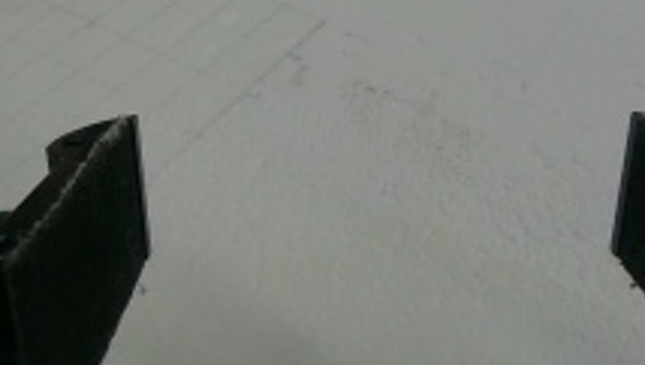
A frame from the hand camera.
pixel (565, 312) camera depth = 162 mm
far object pixel (4, 233) vs pixel (182, 140) = Pixel (182, 140)
pixel (28, 182) depth beyond pixel (417, 285) = 28 mm
estimated depth of pixel (345, 245) = 178 mm
viewer distance to pixel (299, 221) = 183 mm
